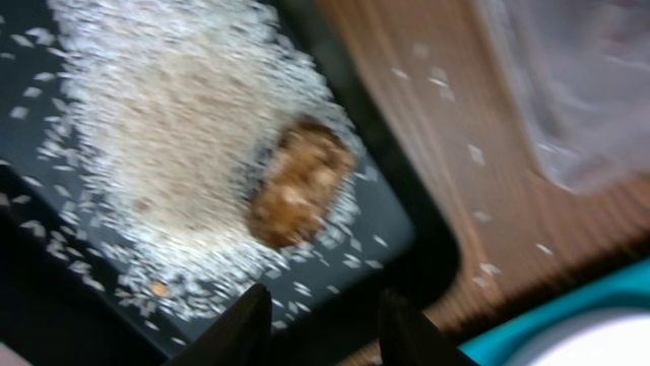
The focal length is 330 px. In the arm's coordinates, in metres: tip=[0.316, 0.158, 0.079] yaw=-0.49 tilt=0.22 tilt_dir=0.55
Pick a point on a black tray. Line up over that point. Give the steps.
Black tray: pixel (330, 330)
Going straight down, the gripper lands at: (308, 215)
Gap right in the image: about 0.013 m
Gap up in the image: about -0.078 m
Image right, in the arm's axes = (cos(yaw), sin(yaw)) = (cos(-0.49), sin(-0.49)) = (0.882, -0.471)
Image up, in the arm's axes = (-sin(yaw), cos(yaw)) = (0.471, 0.882)
Move = gap right * image right + gap up * image up = 0.013 * (0.882, -0.471) + (-0.078) * (0.471, 0.882) = (-0.025, -0.075) m
New position = tip + move = (0.316, 0.158) + (-0.025, -0.075) = (0.291, 0.083) m
Distance to move = sqrt((-0.025)^2 + (-0.075)^2) = 0.079 m
Lined up already (within 0.02 m)? 0.079 >= 0.02, so no
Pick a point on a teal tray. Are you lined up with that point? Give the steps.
Teal tray: pixel (620, 291)
Going straight down, the gripper lands at: (308, 215)
Gap right in the image: about 0.208 m
Gap up in the image: about -0.067 m
Image right, in the arm's axes = (cos(yaw), sin(yaw)) = (cos(-0.49), sin(-0.49)) = (0.882, -0.471)
Image up, in the arm's axes = (-sin(yaw), cos(yaw)) = (0.471, 0.882)
Move = gap right * image right + gap up * image up = 0.208 * (0.882, -0.471) + (-0.067) * (0.471, 0.882) = (0.152, -0.157) m
New position = tip + move = (0.316, 0.158) + (0.152, -0.157) = (0.468, 0.001) m
Distance to move = sqrt(0.152^2 + (-0.157)^2) = 0.219 m
Lined up (within 0.02 m)? 0.219 >= 0.02, so no
